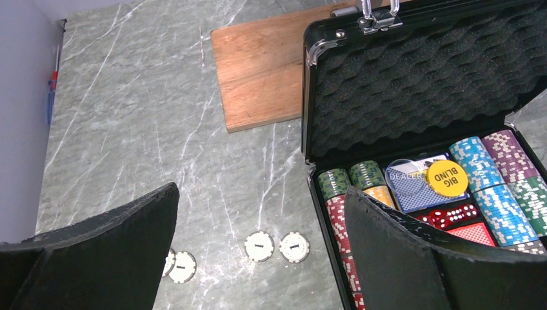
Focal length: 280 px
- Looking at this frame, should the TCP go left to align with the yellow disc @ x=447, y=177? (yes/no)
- no
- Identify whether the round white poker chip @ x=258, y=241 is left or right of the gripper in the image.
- From what I can see, left.
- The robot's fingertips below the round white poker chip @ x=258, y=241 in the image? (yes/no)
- No.
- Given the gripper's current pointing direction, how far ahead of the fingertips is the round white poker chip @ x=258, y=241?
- Estimated 0.068m.
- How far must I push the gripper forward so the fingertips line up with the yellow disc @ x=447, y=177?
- 0.127m in the pointing direction.
